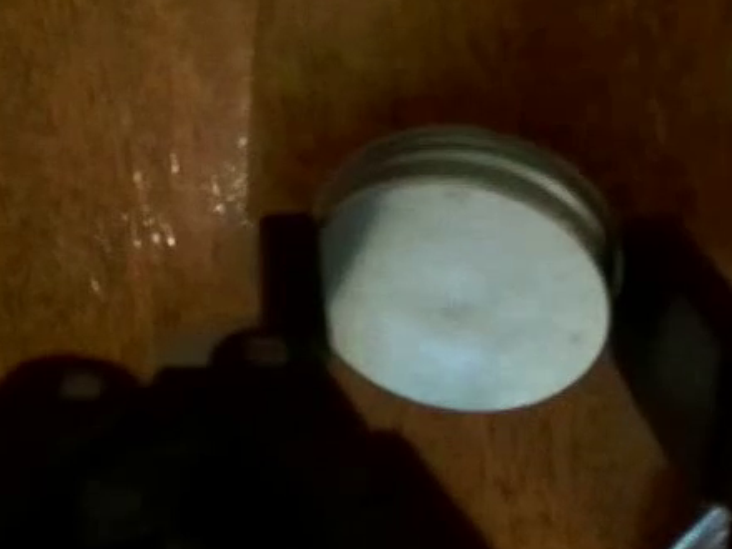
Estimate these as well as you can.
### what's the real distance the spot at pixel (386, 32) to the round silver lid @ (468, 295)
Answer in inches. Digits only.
1.8

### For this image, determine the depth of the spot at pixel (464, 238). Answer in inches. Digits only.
6.2

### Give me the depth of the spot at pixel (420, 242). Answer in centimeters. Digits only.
16.0

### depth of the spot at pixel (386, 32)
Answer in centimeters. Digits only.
18.2

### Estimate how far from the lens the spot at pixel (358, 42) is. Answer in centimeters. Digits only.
18.3

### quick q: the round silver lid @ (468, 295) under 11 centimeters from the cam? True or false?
False.

